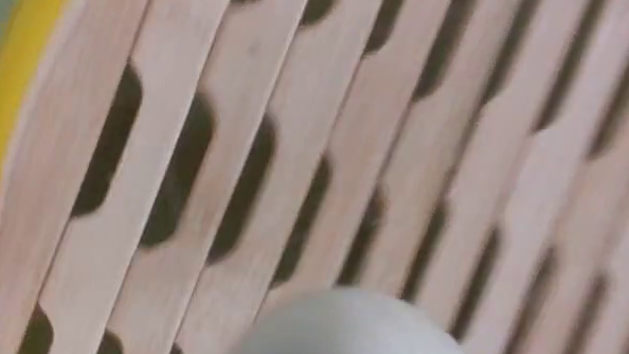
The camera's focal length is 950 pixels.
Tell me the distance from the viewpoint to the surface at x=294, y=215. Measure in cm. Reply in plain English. Maybe 21.2 cm.
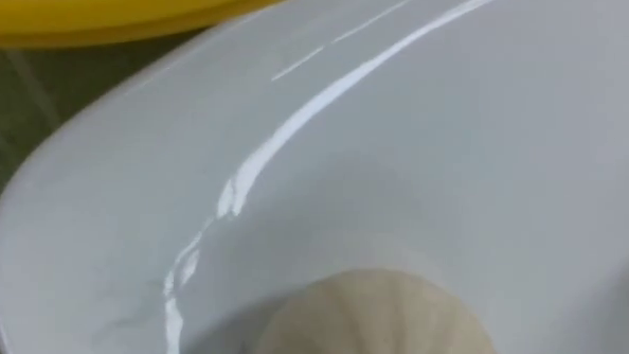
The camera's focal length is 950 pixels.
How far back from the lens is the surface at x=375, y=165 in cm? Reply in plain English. It's about 19.5 cm away.
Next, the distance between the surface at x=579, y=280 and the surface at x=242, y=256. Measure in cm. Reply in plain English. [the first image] roughly 8.7 cm
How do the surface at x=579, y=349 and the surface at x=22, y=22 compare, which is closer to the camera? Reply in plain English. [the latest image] Going with the surface at x=22, y=22.
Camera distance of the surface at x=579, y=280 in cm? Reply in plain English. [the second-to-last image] The depth is 23.7 cm.
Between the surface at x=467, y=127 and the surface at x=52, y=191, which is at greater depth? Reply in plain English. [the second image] The surface at x=467, y=127 is further away.
